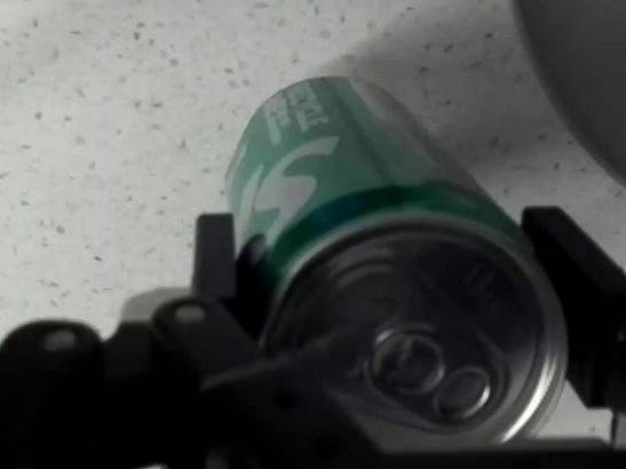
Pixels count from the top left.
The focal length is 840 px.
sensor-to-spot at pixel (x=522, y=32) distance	10 inches
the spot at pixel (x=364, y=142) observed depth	7 inches
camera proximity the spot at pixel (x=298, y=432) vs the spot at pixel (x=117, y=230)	The spot at pixel (x=298, y=432)
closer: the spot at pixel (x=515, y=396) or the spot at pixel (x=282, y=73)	The spot at pixel (x=515, y=396)
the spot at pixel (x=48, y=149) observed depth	11 inches
